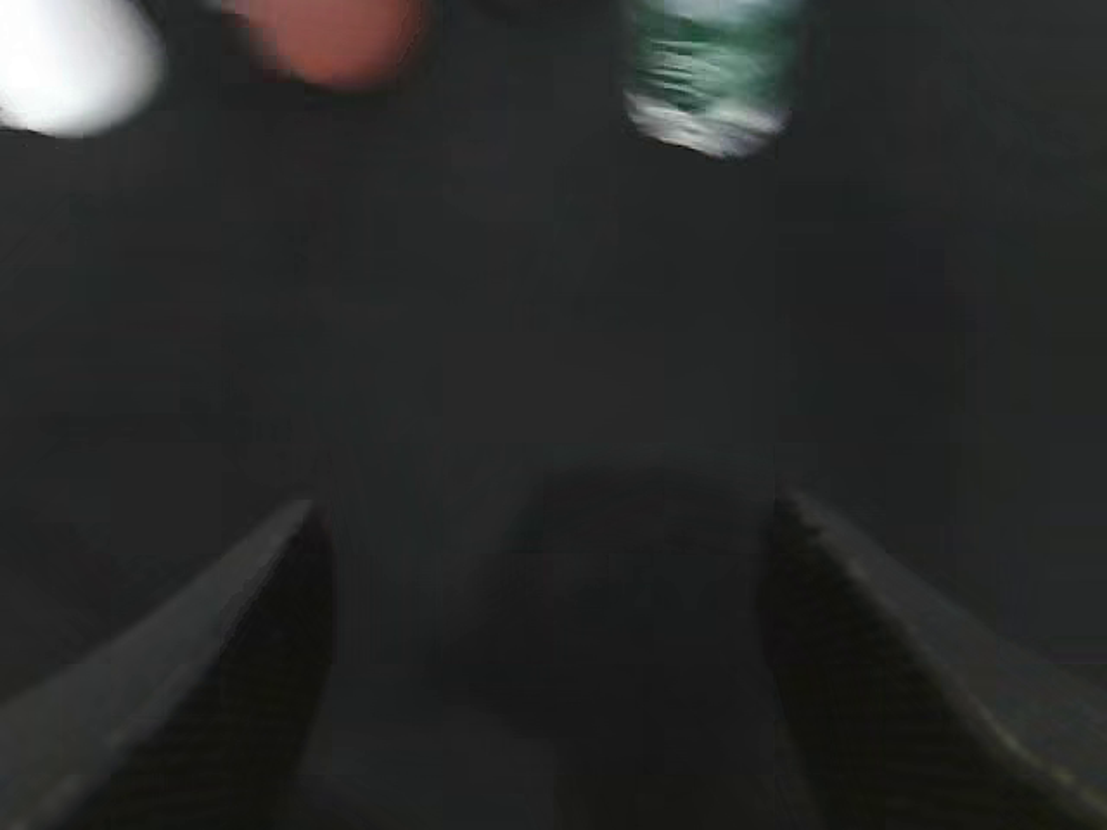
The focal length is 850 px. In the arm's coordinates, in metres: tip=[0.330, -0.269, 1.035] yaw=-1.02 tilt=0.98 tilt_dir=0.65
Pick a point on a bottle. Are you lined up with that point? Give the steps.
Bottle: pixel (710, 85)
Going straight down, the gripper lands at: (625, 762)
Gap right in the image: about 0.057 m
Gap up in the image: about 0.265 m
Image right, in the arm's axes = (cos(yaw), sin(yaw)) = (cos(-1.02), sin(-1.02)) = (0.523, -0.852)
Image up, in the arm's axes = (-sin(yaw), cos(yaw)) = (0.852, 0.523)
Move = gap right * image right + gap up * image up = 0.057 * (0.523, -0.852) + 0.265 * (0.852, 0.523) = (0.256, 0.090) m
Target = tip + move = (0.330, -0.269) + (0.256, 0.090) = (0.586, -0.179) m
Distance to move = sqrt(0.256^2 + 0.090^2) = 0.271 m
Lined up (within 0.02 m)? 0.271 >= 0.02, so no
